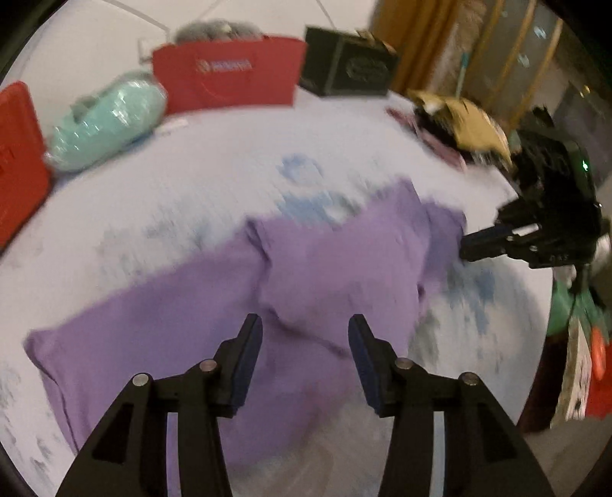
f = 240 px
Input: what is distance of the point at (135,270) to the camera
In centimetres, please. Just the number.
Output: 18.5
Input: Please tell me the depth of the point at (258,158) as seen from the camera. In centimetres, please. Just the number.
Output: 29.2
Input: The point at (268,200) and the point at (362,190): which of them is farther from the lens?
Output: point at (362,190)
